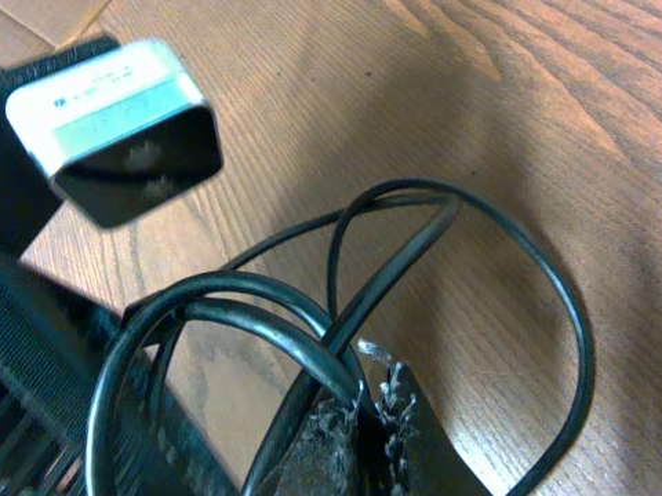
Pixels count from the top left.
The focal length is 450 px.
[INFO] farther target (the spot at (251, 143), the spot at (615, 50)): The spot at (251, 143).
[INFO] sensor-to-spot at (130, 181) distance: 124mm.
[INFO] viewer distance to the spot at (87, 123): 110mm.
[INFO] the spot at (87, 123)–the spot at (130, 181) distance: 18mm.
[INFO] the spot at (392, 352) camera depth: 201mm.
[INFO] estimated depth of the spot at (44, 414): 89mm.
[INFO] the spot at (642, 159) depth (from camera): 172mm.
